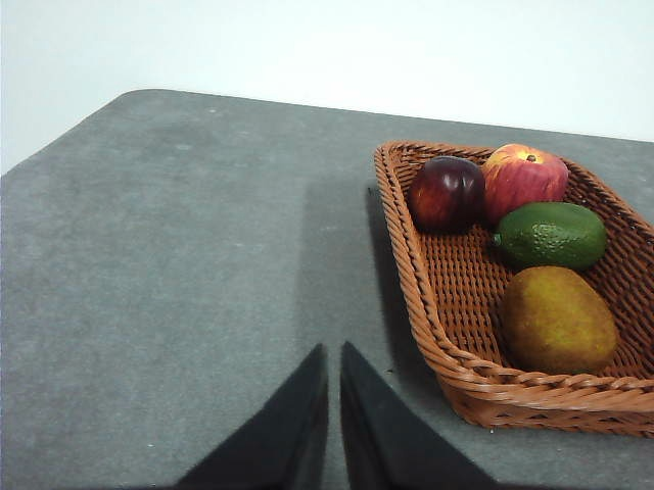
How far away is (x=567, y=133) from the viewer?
0.75 metres

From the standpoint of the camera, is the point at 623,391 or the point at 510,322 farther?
the point at 510,322

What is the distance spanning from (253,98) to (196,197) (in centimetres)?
33.2

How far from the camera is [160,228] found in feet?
1.25

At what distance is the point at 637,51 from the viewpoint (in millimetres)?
684

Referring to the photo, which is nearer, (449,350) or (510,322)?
(449,350)

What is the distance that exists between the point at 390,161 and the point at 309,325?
0.17m

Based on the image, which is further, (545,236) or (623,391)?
(545,236)

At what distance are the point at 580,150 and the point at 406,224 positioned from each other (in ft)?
1.65

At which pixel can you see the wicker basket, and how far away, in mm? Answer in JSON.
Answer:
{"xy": [409, 260], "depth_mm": 268}

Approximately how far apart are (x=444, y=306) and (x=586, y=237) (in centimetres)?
11.8

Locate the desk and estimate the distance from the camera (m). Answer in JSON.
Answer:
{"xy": [183, 265], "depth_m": 0.343}

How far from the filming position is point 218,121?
0.62 m

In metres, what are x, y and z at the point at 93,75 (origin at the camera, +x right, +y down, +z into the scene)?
(-0.348, -0.247, 0.674)

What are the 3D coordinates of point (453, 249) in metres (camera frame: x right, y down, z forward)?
(0.099, 0.003, 0.386)

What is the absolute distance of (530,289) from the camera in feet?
0.90

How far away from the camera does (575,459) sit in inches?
9.48

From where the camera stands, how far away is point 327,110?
71.2 centimetres

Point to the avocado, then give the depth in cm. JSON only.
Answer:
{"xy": [552, 235], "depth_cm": 33.7}

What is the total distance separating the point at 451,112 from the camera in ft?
2.39
